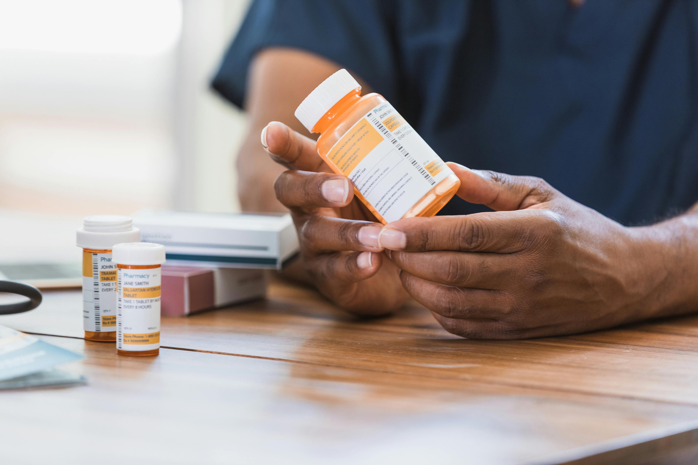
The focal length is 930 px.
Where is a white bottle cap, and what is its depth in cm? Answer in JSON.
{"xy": [325, 97], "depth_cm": 50.6}
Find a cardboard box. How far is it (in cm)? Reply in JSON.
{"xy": [221, 238], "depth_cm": 63.3}
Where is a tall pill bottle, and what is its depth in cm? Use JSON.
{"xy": [376, 150], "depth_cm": 48.7}
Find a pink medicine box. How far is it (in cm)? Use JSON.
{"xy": [208, 288], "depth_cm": 62.6}
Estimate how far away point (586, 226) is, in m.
0.547
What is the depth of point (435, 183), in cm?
48.5
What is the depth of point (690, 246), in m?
0.620
